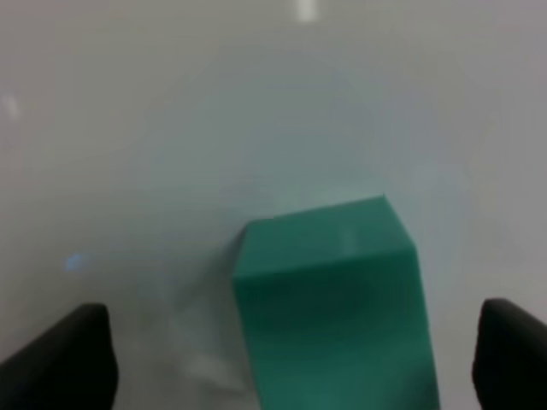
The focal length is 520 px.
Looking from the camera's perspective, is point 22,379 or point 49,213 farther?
point 49,213

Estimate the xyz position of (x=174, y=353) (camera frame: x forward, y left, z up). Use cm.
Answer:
(20.9, 4.0, -5.9)

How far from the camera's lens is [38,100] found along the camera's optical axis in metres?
0.188

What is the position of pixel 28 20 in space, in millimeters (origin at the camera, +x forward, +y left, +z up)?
(185, 87, 65)

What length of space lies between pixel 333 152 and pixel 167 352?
0.103 meters

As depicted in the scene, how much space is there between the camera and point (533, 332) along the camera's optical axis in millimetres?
108

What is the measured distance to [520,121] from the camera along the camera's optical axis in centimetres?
18.8

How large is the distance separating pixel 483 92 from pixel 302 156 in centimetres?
6.7

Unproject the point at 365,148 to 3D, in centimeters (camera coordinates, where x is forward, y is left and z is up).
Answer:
(18.9, -3.3, 2.1)

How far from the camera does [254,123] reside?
18.7 centimetres

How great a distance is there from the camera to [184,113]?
187 millimetres

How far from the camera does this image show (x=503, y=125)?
0.617ft

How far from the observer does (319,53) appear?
182 mm

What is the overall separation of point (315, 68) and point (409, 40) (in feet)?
0.110

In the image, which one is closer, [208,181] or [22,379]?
[22,379]

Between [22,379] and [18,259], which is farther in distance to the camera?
[18,259]

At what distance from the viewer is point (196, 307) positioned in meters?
0.203

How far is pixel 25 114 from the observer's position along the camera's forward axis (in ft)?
0.620

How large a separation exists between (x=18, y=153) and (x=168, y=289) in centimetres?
7.4
